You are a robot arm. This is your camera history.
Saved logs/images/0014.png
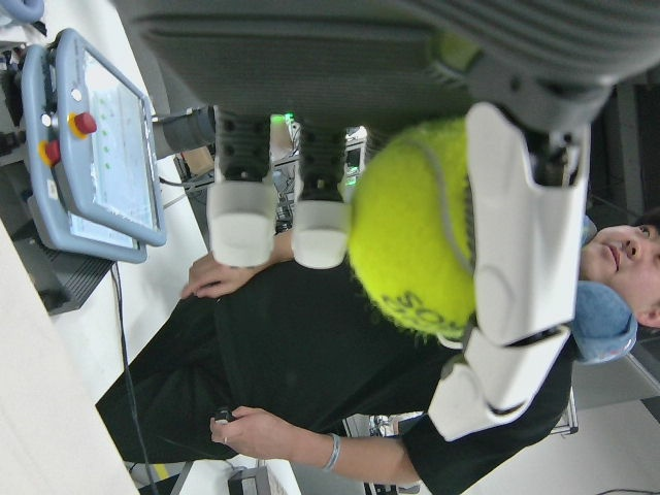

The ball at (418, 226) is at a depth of 0.107 metres.
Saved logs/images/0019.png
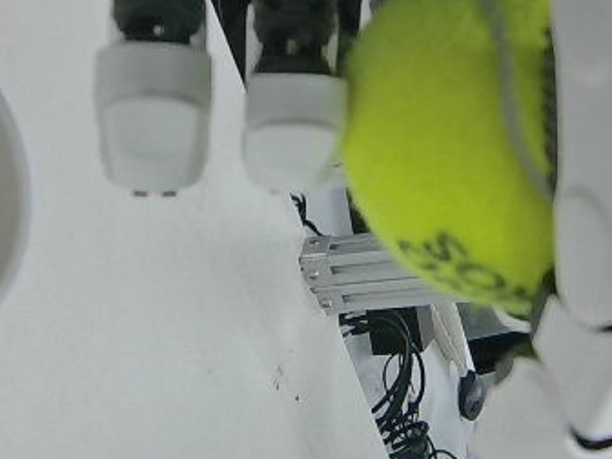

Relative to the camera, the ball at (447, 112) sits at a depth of 0.104 metres.
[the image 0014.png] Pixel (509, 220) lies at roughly 0.078 metres from the camera.
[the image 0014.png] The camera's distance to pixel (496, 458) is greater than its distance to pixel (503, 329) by 0.785 metres.
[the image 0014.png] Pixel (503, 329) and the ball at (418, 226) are 0.031 metres apart.
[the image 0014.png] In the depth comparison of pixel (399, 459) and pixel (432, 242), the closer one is pixel (432, 242).
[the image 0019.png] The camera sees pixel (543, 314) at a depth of 0.098 metres.
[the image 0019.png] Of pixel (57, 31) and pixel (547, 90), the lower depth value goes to pixel (547, 90).
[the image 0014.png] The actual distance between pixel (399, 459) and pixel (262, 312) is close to 0.380 metres.
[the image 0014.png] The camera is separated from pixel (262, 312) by 0.902 metres.
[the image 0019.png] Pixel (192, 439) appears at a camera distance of 0.501 metres.
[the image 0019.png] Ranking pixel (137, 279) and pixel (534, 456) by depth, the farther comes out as pixel (137, 279).
